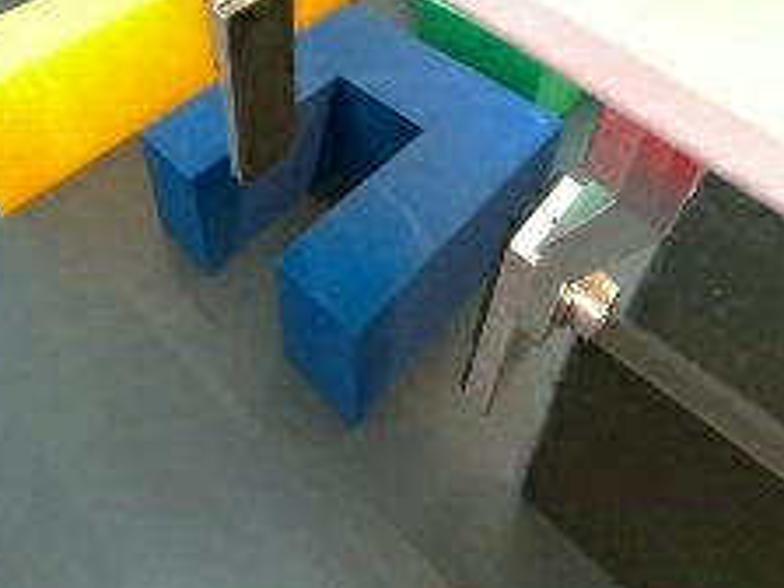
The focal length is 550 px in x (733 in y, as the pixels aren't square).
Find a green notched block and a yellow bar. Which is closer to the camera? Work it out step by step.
Green notched block: at (439, 26), depth ≈ 22.7 cm
Yellow bar: at (40, 92), depth ≈ 20.1 cm
Comparison: 20.1 < 22.7
Answer: yellow bar
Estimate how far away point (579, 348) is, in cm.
11.1
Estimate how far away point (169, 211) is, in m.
0.191
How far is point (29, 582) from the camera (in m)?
0.137
